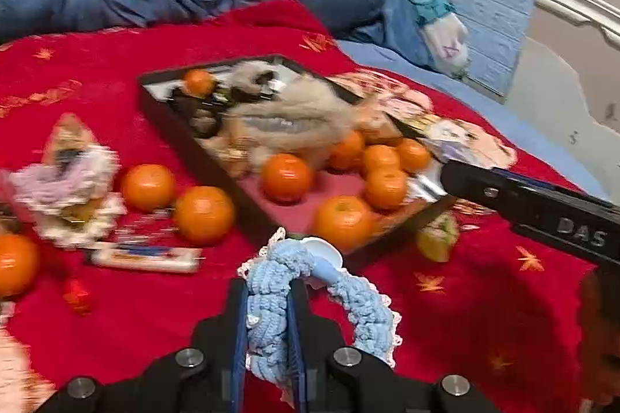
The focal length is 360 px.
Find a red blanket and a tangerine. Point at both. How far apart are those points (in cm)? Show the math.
Red blanket: pixel (493, 314), depth ≈ 21.1 cm
Tangerine: pixel (203, 215), depth ≈ 23.0 cm
Offset in the image plane ≈ 22.2 cm
Depth offset = 23.0 - 21.1 = 1.9 cm
Distance = sqrt(offset in the image plane^2 + depth offset^2) = sqrt(22.2^2 + 1.9^2) = 22.3 cm
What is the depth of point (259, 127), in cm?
29.7
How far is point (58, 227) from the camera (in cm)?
21.3
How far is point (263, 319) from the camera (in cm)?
10.7
